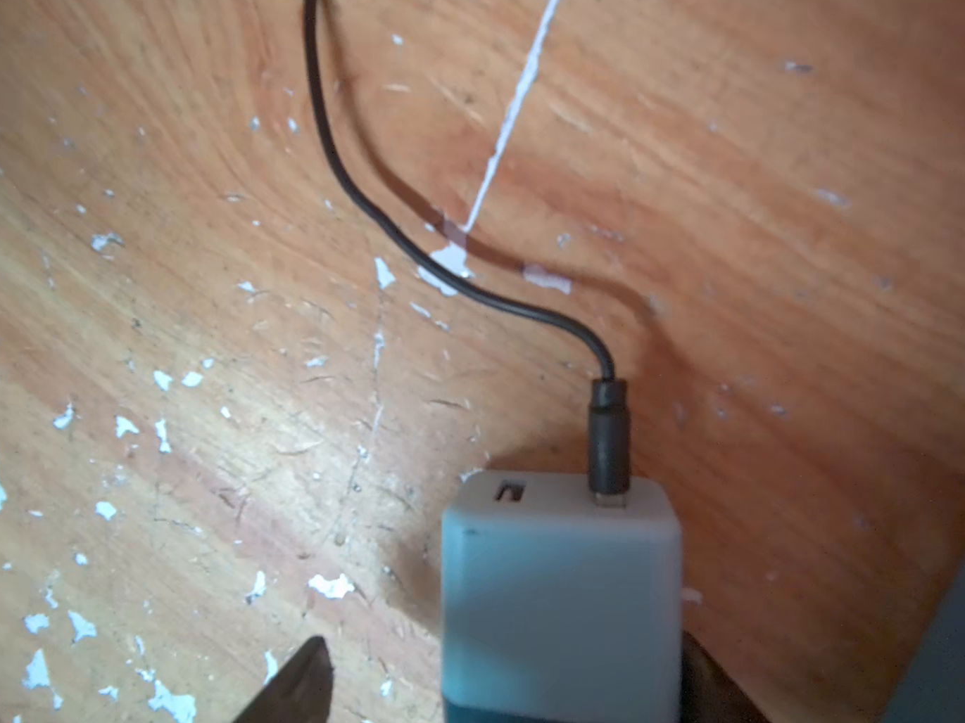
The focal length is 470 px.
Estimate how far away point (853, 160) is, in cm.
8.3
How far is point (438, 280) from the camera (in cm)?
10.0
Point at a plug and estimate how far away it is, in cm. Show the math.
Location: (564, 573)
Opposite edges: (443, 630), (680, 633)
Size in the image = sqrt((680 - 443)^2 + (633 - 630)^2) = 237 px
Actual size: about 3.9 cm
Depth = focal length * actual size / size in the image = 470 * 3.9 / 237 = 7.7 cm
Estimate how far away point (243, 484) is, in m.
0.116
